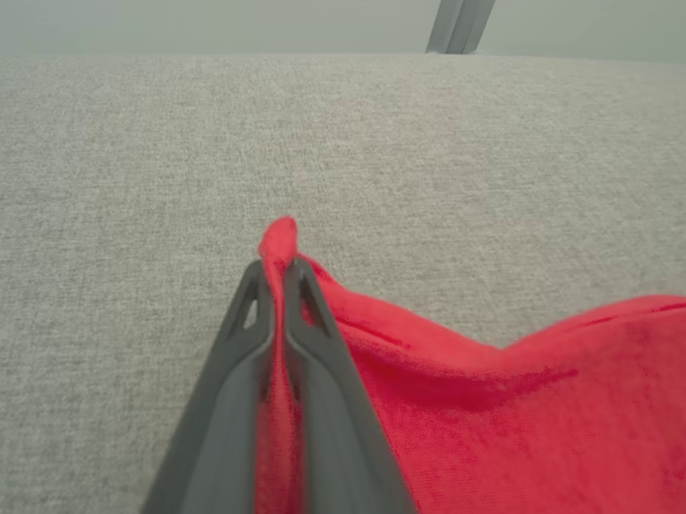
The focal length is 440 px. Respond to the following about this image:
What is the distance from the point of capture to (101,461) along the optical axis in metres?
0.09

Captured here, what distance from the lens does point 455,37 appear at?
1.946ft

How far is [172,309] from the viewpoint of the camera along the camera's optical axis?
0.401ft

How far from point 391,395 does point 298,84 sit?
0.583ft

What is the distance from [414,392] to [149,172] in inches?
4.88

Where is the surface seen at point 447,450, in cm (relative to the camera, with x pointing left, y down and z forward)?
(-2.4, 4.6, 11.0)

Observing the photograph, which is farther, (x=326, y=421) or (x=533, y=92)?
(x=533, y=92)

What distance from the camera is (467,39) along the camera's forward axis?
59.9 centimetres

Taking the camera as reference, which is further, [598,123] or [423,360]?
[598,123]

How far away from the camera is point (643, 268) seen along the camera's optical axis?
0.556ft

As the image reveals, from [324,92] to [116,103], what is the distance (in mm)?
105

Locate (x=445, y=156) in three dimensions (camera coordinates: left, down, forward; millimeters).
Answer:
(-43, -43, 197)

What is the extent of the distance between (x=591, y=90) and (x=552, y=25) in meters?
0.41

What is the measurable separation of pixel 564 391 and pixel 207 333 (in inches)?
3.78

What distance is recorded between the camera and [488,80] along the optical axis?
0.27 metres

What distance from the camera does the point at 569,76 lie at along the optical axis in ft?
0.95

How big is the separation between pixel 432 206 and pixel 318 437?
12.2 cm

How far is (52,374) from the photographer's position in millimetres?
103

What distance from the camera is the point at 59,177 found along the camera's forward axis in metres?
0.15

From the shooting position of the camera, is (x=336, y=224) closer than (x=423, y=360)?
No

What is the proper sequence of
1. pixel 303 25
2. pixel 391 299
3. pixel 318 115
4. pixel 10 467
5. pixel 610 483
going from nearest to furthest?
pixel 10 467, pixel 610 483, pixel 391 299, pixel 318 115, pixel 303 25

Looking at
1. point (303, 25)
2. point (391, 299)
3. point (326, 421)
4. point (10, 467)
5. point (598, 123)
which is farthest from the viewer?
point (303, 25)

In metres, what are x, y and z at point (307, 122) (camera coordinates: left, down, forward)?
(0.017, -0.063, 0.202)
